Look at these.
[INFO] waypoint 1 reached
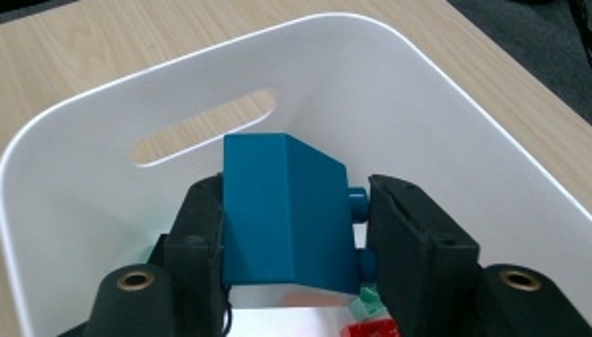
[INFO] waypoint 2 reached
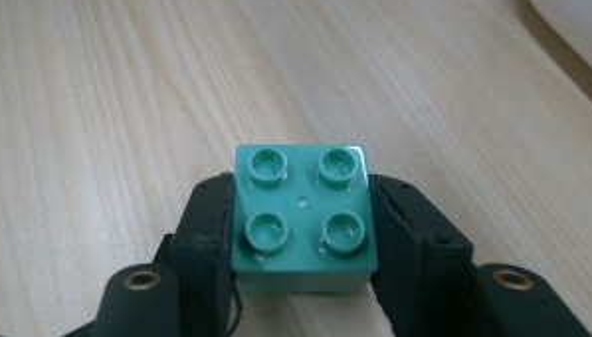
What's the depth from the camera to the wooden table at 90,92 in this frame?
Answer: Approx. 0.141 meters
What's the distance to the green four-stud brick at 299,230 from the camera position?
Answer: Approx. 0.089 meters
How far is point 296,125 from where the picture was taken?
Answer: Approx. 0.137 meters
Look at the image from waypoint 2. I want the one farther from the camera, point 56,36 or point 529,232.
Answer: Point 56,36
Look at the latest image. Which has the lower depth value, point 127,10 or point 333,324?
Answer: Point 333,324
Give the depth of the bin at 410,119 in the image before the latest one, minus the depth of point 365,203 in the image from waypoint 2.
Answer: 0.123 meters
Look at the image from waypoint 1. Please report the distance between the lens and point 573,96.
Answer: Approx. 1.343 meters
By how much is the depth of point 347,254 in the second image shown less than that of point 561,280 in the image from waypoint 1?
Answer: 0.094 meters
